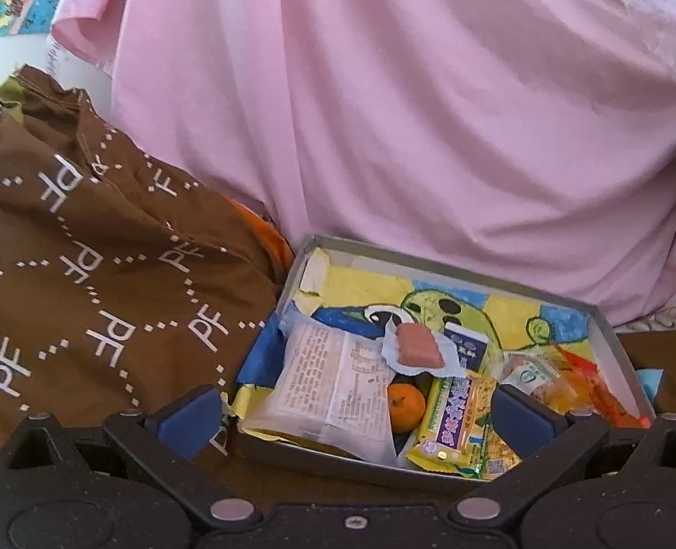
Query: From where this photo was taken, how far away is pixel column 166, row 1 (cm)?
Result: 35.6 cm
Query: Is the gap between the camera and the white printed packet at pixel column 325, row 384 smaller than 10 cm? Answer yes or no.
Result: no
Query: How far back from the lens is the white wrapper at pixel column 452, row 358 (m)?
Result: 0.331 m
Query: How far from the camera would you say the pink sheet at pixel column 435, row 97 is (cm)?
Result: 41.0 cm
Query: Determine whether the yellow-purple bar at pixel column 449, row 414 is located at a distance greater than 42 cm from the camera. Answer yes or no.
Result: no
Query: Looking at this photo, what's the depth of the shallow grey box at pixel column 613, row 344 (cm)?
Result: 38.9 cm
